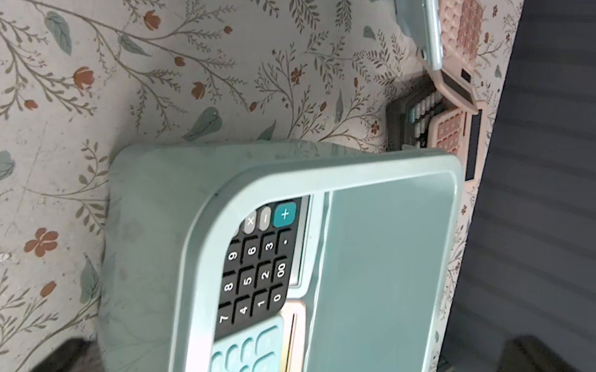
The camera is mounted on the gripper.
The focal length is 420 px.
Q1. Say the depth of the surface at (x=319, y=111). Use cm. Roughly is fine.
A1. 39

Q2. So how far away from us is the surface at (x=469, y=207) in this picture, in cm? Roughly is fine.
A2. 70

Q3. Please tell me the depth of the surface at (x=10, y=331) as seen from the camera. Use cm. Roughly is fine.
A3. 26

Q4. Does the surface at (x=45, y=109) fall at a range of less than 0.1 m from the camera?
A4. no

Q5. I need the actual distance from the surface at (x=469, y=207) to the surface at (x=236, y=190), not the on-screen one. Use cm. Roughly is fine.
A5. 62

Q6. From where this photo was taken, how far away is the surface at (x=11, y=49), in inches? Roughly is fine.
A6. 8

